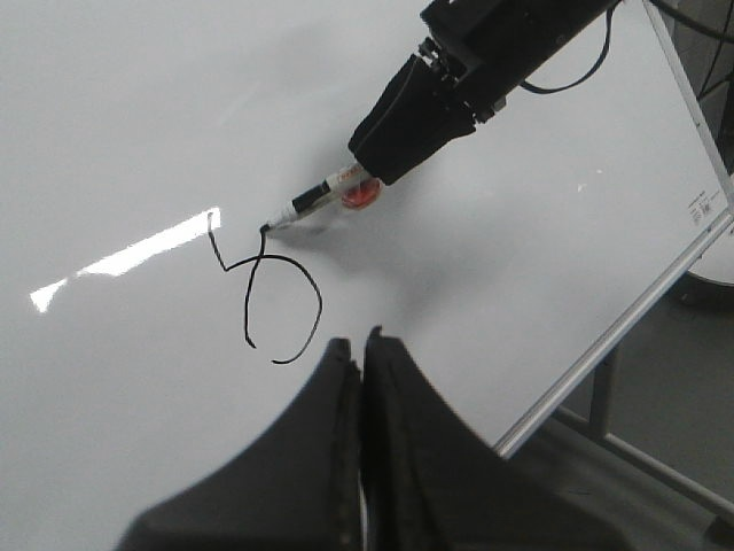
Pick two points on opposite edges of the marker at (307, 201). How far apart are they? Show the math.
Real size ≈ 8.3 cm
Endpoints: (264, 228), (364, 168)
Apparent size = sqrt((364 - 264)^2 + (228 - 168)^2) = 117 px
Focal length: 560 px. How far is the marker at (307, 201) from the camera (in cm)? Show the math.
Depth = focal length * real size / apparent size = 560 * 8.3 / 117 = 39.7 cm
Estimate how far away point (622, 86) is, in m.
0.637
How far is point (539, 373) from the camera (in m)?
0.499
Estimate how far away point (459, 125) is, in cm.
33.0
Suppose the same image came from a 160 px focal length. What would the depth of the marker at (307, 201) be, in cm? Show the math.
Depth = focal length * real size / apparent size = 160 * 8.3 / 117 = 11.4 cm
